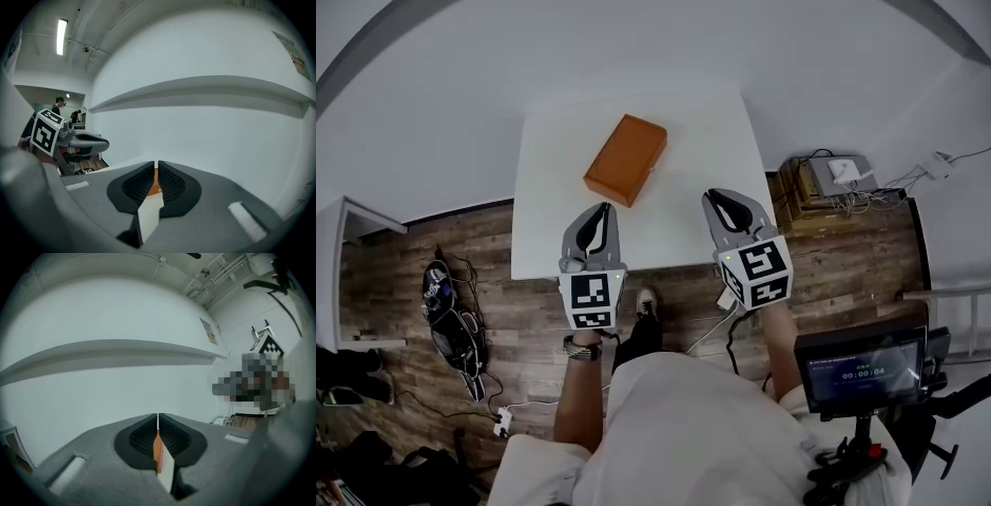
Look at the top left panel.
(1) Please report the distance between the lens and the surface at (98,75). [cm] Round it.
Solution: about 171 cm
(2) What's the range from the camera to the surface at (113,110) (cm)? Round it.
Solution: about 121 cm
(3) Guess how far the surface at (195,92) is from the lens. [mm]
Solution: about 517 mm
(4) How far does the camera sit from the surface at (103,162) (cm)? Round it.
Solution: about 150 cm
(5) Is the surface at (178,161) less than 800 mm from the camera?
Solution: yes
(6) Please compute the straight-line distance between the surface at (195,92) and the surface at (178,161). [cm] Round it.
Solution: about 59 cm
